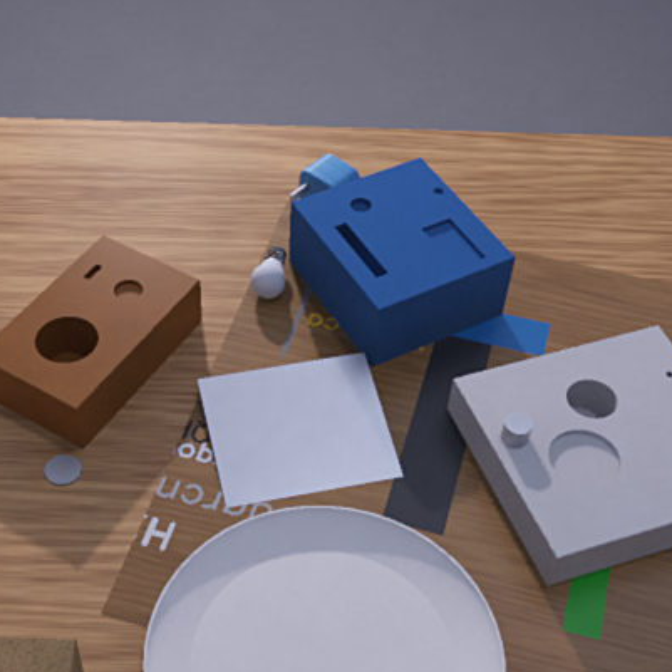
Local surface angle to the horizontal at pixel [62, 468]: 0 deg
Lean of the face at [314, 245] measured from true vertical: 1 deg
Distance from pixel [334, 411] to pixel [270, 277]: 0.100 meters
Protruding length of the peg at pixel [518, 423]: 0.012 meters
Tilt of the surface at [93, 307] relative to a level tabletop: 0 deg
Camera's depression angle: 47 deg
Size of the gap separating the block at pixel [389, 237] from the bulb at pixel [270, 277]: 0.004 meters
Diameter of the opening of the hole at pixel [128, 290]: 0.017 meters
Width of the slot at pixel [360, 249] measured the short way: 0.008 meters
